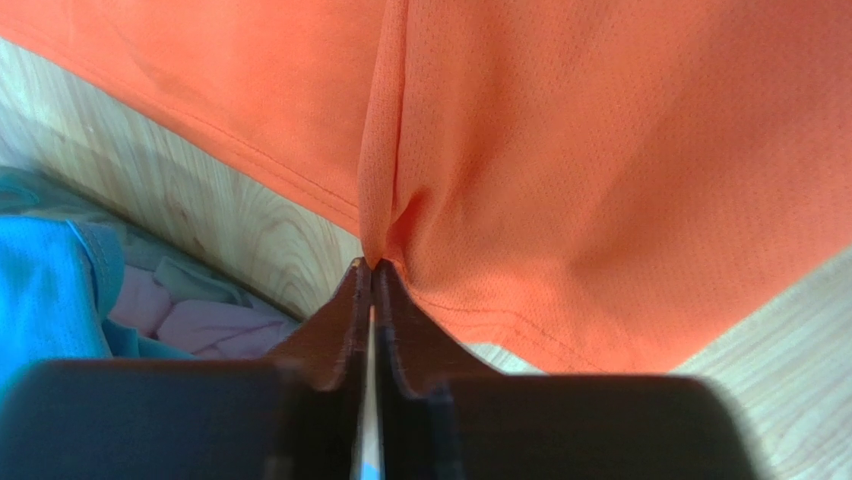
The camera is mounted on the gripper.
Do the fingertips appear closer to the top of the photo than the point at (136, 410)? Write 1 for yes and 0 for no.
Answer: 1
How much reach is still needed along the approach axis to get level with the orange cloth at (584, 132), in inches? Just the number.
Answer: 0.4
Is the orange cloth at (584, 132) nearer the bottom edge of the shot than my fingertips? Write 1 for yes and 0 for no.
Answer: 0
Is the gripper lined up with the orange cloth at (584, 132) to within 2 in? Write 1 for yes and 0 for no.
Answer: 0
